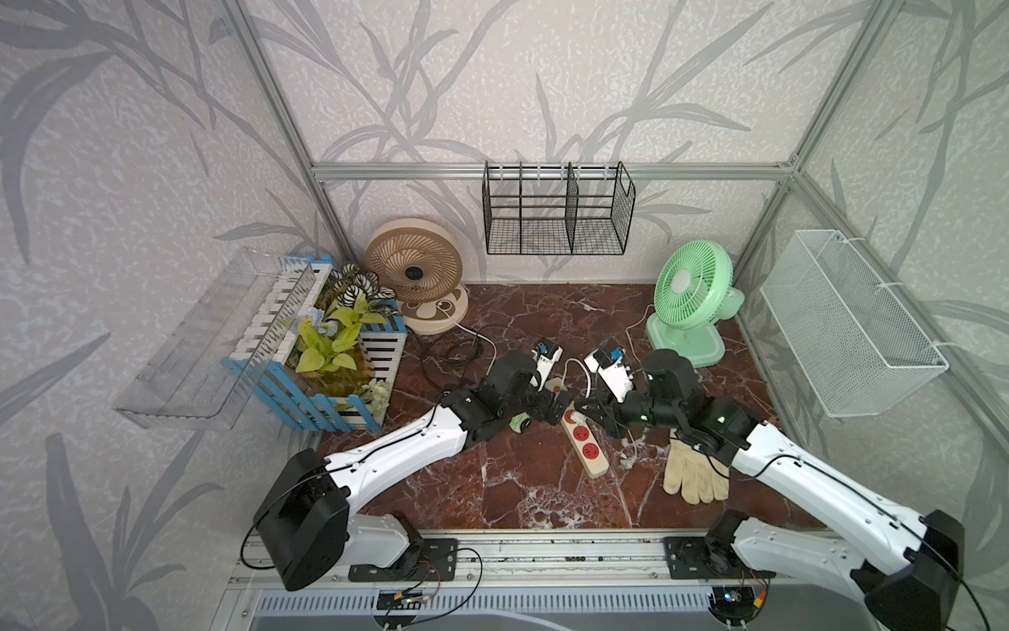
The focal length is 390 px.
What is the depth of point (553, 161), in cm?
96.4
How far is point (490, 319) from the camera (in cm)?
115.1
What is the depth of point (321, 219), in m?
1.041
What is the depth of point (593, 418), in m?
0.683
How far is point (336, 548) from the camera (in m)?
0.437
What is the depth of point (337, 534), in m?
0.419
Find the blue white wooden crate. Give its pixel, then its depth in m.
(314, 357), 0.746 m
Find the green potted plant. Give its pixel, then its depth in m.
(326, 338), 0.817 m
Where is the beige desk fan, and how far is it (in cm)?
(417, 261), 93.6 cm
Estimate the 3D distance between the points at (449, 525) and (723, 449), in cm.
56.7
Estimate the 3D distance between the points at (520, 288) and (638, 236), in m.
0.391
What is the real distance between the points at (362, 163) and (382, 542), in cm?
83.6
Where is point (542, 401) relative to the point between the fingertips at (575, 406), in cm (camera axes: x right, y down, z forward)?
-6.2, -1.0, -0.2
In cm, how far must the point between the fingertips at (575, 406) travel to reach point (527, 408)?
9.0
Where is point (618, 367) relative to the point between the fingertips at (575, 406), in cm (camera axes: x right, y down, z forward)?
6.1, -8.3, -7.7
